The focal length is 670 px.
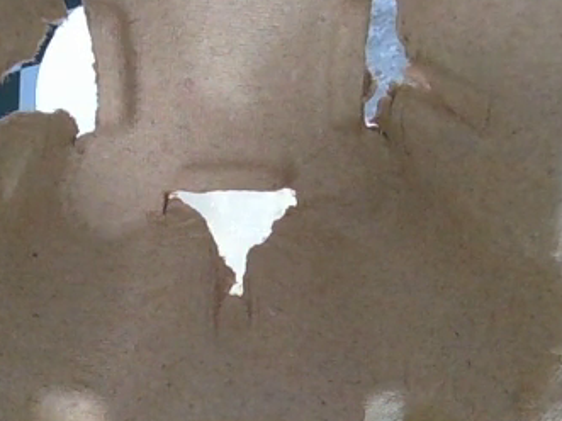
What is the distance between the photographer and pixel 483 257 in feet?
0.326

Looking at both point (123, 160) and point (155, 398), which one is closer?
point (155, 398)

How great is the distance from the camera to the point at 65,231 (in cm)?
10.5

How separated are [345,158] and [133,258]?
0.041 m

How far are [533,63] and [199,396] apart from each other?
0.203ft

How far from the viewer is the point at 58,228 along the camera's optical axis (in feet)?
0.341

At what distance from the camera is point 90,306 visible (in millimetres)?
100

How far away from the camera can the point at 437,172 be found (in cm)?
10.6

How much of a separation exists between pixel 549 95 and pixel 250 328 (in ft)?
0.171

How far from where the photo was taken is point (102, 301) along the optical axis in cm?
10.1

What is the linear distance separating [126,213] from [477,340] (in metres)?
0.059

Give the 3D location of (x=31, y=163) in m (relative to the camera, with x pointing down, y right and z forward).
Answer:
(-0.007, -0.038, 0.097)

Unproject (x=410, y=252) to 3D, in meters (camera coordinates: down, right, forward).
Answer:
(0.007, 0.021, 0.109)

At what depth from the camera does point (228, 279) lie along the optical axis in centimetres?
10.8

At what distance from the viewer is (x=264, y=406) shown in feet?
0.298

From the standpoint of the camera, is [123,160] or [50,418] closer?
[50,418]
